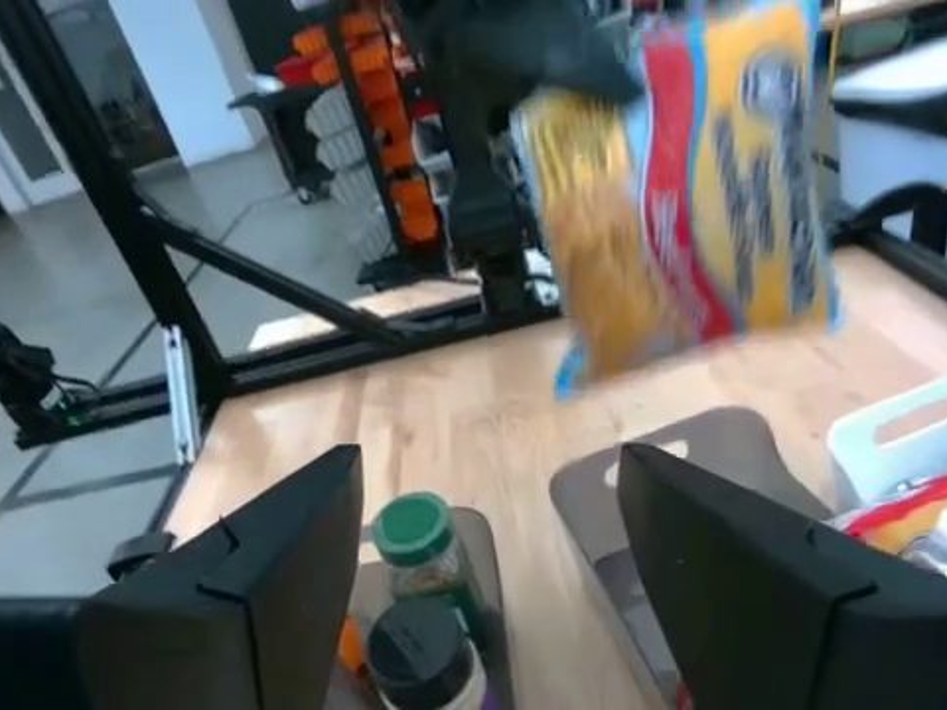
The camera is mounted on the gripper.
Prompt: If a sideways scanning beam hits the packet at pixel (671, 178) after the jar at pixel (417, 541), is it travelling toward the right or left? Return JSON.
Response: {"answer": "right"}

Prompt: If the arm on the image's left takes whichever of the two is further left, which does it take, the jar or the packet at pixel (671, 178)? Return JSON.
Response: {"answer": "the jar"}

